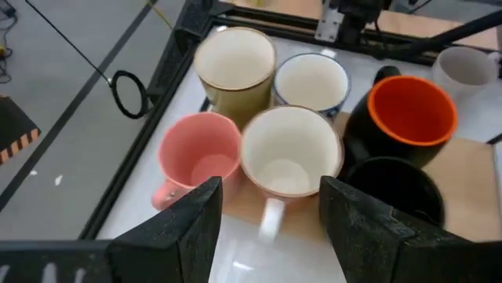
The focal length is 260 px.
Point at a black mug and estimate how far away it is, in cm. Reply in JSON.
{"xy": [403, 118], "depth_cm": 28.8}
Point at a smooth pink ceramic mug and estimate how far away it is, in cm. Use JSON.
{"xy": [201, 141], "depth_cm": 30.5}
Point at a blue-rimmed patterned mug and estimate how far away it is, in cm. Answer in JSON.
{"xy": [311, 86], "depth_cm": 27.6}
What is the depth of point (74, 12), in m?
2.247
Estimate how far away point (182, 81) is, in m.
0.617
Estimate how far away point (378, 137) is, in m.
0.253
